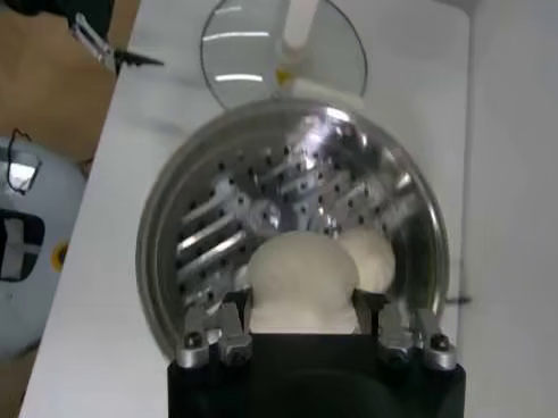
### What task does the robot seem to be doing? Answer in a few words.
Handling buns in a steamer

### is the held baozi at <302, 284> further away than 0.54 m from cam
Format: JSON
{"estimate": false}

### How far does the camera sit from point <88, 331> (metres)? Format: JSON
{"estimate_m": 0.493}

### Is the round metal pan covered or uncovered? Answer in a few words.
Uncovered

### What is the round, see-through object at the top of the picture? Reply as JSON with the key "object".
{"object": "glass lid"}

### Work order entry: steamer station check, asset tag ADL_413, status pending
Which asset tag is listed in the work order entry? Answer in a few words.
ADL_413

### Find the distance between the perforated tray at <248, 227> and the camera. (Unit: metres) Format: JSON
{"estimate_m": 0.411}

